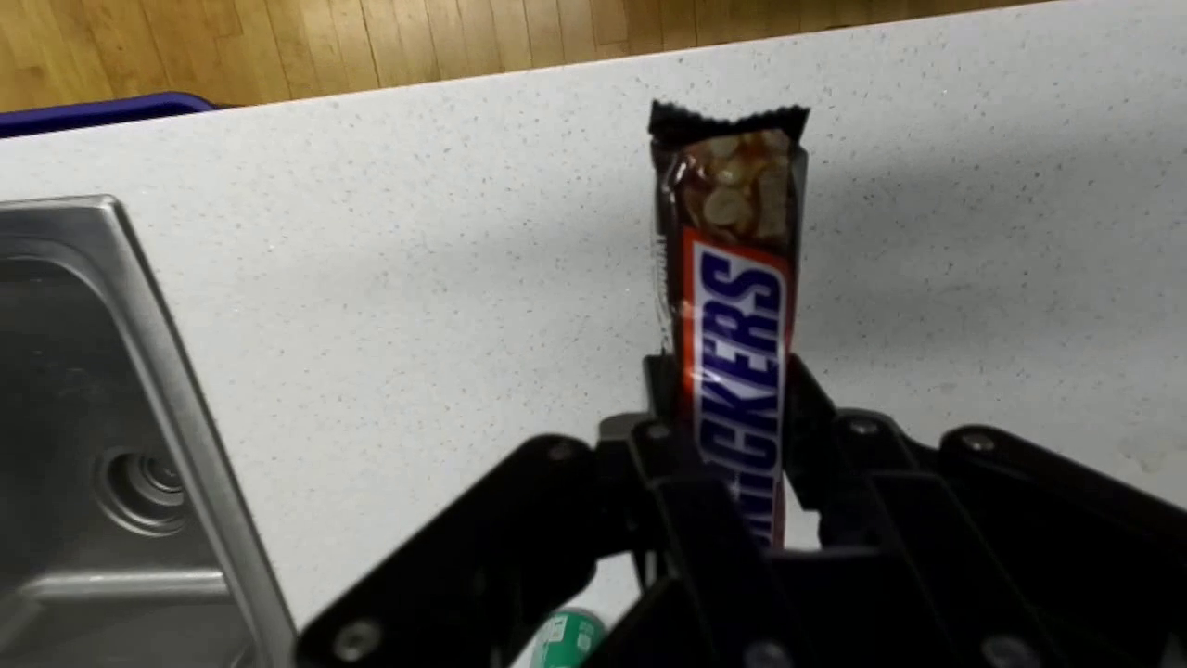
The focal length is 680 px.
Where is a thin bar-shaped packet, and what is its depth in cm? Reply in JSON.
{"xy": [731, 163], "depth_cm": 13.3}
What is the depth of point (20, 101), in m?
1.339
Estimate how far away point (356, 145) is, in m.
0.426
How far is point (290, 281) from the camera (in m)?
0.468
